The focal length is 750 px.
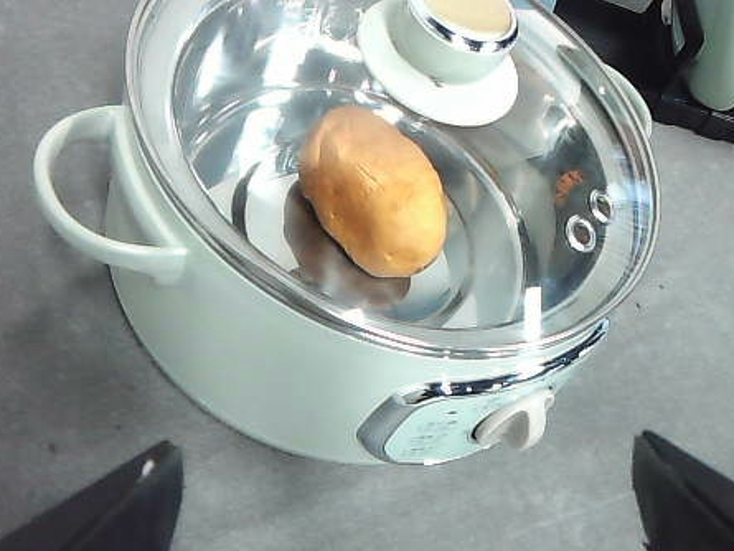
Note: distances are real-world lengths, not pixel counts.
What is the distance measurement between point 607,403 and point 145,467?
1.271ft

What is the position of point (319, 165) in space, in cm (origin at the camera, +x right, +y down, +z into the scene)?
(-2.3, -5.4, 36.9)

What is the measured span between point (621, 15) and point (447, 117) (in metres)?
0.45

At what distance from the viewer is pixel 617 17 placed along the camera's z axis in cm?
66.1

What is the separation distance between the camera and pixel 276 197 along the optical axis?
1.343 feet

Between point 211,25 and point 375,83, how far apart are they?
3.11 inches

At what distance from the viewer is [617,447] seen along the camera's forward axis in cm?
43.9

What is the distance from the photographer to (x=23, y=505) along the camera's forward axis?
1.092 ft

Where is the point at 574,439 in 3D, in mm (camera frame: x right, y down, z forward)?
(122, 97, 433)

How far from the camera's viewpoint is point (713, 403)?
0.48 m

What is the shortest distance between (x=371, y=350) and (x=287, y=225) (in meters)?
0.15

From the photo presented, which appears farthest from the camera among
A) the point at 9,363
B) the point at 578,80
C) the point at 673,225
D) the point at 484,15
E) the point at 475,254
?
the point at 673,225

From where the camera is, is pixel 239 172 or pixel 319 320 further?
pixel 239 172

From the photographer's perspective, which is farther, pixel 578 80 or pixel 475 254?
pixel 475 254

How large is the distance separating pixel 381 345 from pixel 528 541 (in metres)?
0.19

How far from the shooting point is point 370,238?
1.188 ft

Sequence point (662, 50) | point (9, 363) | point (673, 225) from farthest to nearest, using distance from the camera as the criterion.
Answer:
point (662, 50), point (673, 225), point (9, 363)

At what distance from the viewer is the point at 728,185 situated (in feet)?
2.01

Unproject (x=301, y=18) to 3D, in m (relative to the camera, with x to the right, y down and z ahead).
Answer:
(-0.034, -0.133, 0.391)

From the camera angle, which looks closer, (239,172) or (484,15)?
(484,15)

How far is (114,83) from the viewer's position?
0.47 m

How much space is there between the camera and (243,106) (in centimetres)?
39.7

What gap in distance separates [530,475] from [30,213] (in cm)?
30.4
